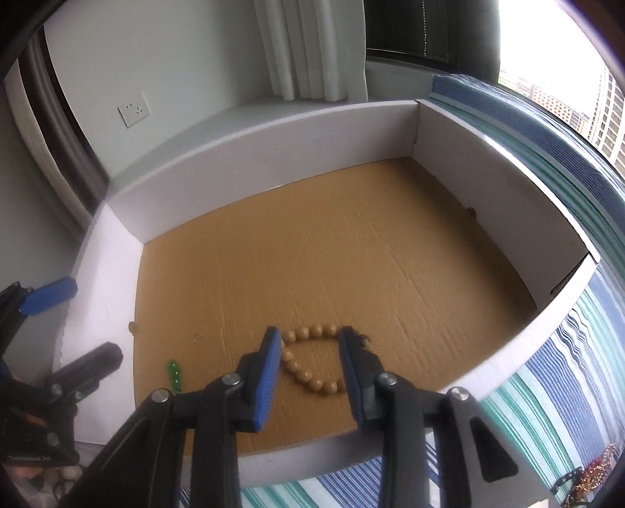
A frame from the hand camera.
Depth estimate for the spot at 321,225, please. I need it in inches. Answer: 10.2 inches
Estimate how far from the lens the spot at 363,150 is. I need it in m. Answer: 0.287 meters
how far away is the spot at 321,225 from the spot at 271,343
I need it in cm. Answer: 17.8 centimeters
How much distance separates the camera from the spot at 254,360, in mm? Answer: 89 millimeters
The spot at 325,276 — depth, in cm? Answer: 22.6 centimeters
